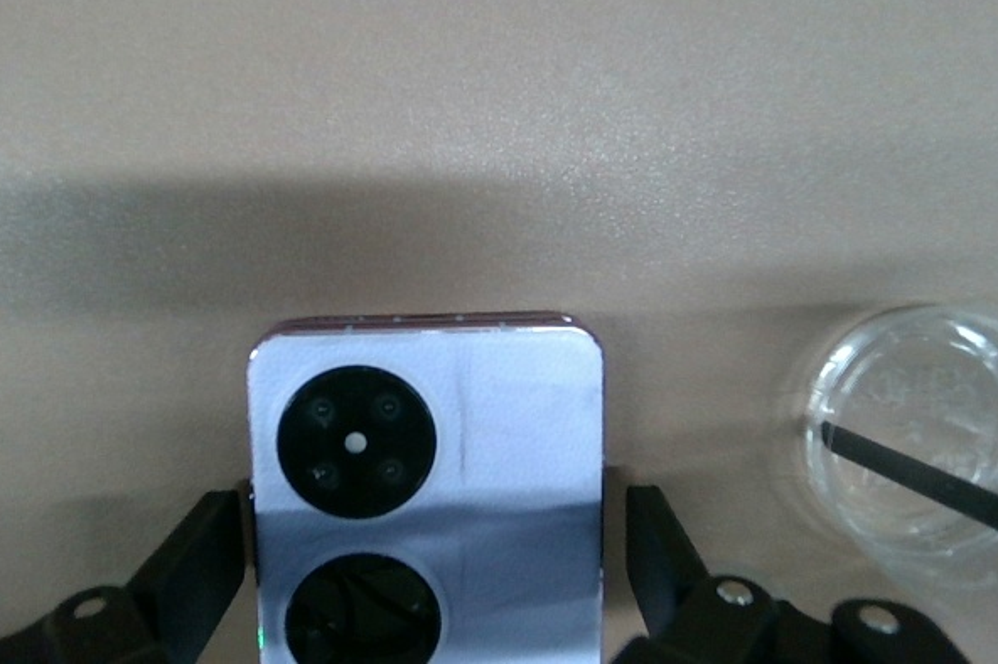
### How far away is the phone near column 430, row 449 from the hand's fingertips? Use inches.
1.4 in

